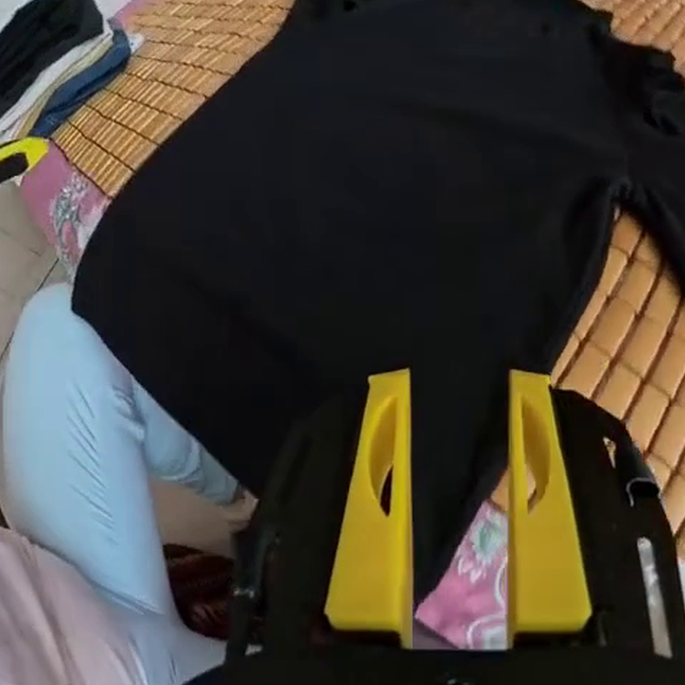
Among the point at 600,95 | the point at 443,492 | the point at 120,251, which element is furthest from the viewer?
the point at 120,251

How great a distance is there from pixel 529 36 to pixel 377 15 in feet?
0.636

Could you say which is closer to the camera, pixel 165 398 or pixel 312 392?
pixel 312 392

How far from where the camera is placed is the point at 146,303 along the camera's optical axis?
1.277 feet

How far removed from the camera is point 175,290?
37.7 cm

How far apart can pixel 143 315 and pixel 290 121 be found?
0.785ft

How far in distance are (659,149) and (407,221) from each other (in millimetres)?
258

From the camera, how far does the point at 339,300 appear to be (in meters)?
0.315

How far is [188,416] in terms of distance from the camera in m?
0.359

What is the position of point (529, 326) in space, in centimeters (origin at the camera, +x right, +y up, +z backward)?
(13.0, 1.3, -26.3)

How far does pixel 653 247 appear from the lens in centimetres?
25.5

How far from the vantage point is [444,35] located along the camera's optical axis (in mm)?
397

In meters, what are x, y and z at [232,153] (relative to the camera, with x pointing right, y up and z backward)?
(-0.122, 0.193, -0.403)

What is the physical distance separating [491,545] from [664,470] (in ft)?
0.433

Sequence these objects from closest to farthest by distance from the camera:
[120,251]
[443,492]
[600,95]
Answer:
[443,492] → [600,95] → [120,251]

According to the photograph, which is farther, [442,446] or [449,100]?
[449,100]

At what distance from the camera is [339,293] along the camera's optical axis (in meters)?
0.317

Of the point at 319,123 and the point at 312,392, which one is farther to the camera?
the point at 319,123

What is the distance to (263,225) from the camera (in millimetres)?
361

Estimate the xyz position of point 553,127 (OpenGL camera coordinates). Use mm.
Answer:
(183, 207, -314)

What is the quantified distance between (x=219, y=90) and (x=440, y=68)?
26.4 cm

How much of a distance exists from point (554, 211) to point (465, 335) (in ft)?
0.424

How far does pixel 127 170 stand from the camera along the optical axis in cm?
47.1
